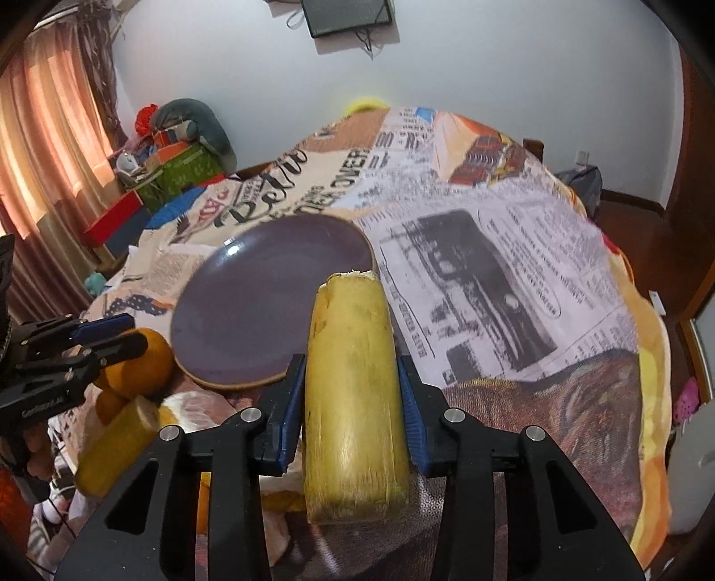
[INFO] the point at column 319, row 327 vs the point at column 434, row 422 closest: The point at column 434, row 422.
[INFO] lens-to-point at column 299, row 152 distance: 50.3 cm.
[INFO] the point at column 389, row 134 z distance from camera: 48.6 cm.
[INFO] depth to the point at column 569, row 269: 19.3 cm.
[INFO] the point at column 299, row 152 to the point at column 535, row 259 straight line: 47.6 cm.
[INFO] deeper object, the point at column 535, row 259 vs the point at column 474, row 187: The point at column 474, row 187.
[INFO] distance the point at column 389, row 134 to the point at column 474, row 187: 27.1 cm.
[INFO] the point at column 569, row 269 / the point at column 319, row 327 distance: 23.0 cm.
